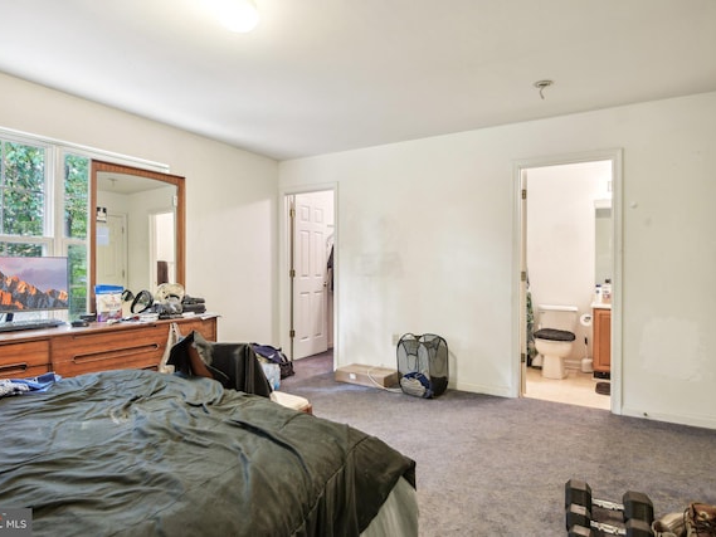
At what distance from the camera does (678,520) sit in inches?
68.8

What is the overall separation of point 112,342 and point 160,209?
4.73 ft

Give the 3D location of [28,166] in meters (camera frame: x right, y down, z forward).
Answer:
(-2.34, -0.72, 2.90)

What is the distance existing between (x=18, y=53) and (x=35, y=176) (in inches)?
33.2

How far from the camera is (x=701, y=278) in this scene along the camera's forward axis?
3.15 metres

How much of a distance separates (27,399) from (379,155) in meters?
3.69

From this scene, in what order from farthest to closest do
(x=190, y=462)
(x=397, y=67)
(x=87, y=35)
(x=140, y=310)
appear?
(x=140, y=310)
(x=397, y=67)
(x=87, y=35)
(x=190, y=462)

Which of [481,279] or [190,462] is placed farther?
[481,279]

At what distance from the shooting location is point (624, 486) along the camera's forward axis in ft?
7.50

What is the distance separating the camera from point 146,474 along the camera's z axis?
1027mm

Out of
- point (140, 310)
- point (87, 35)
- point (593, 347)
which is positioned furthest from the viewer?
point (593, 347)

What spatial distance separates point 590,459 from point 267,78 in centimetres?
323

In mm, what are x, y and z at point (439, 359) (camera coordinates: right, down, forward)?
(763, 849, 3932)

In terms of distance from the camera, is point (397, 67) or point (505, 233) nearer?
point (397, 67)

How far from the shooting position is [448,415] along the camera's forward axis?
3.35m

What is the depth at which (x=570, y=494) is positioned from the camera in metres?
1.92

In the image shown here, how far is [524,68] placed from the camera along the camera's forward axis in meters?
2.74

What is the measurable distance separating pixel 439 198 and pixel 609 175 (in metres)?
2.23

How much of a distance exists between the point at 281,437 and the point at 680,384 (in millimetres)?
3330

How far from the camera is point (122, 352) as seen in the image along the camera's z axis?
2849 mm

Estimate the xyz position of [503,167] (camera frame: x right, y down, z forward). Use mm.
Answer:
(1326, -917, 3837)

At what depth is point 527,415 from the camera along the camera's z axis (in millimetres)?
3359

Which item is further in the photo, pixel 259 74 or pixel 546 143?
pixel 546 143
